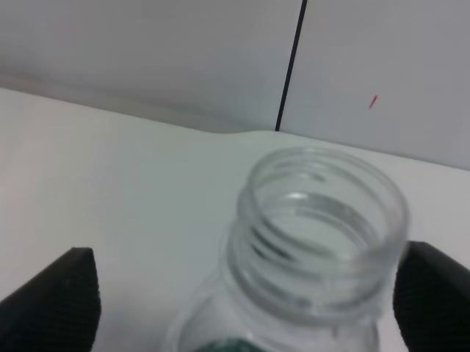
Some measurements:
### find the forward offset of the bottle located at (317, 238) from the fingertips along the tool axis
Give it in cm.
17.5cm

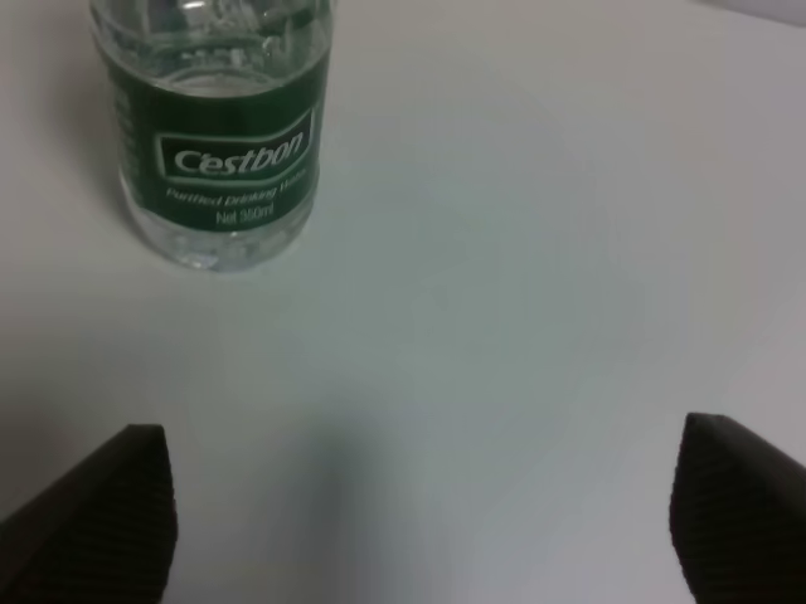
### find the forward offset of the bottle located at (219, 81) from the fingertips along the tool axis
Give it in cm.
8.6cm

